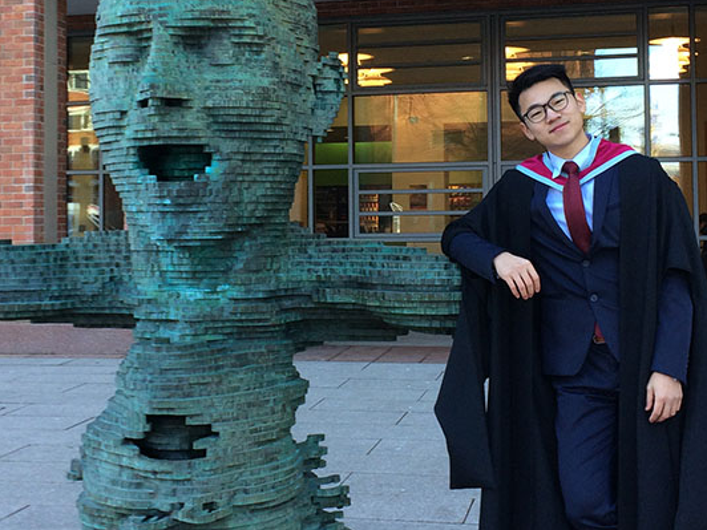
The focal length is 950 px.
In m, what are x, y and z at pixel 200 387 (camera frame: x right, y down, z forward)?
(-0.43, 0.34, 2.63)

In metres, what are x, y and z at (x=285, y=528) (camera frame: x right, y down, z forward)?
(-0.19, 0.75, 2.70)

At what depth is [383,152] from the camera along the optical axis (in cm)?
1307

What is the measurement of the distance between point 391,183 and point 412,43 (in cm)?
191

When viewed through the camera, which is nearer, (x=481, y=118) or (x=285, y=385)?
(x=285, y=385)

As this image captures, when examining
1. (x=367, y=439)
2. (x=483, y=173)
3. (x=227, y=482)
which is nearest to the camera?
(x=227, y=482)

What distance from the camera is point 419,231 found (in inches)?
510

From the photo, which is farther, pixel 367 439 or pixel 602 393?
pixel 367 439

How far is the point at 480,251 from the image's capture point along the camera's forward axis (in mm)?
2758

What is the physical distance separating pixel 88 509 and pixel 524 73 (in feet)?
5.84

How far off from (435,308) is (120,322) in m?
0.99

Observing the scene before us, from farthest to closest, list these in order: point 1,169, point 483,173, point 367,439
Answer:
1. point 483,173
2. point 1,169
3. point 367,439

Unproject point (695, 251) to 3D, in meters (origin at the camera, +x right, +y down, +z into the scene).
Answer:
(1.00, -0.04, 2.83)

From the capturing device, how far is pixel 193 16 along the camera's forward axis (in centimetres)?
255

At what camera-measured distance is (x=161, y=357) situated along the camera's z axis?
2.66 metres

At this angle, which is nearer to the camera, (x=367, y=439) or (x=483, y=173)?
(x=367, y=439)

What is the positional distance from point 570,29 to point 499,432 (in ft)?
34.7

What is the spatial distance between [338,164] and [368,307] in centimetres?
1048

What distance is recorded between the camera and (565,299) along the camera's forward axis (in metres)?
2.83

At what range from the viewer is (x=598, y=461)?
9.17 ft

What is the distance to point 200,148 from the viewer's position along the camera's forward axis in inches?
103

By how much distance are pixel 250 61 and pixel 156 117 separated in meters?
0.30

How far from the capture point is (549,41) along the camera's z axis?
41.3 ft
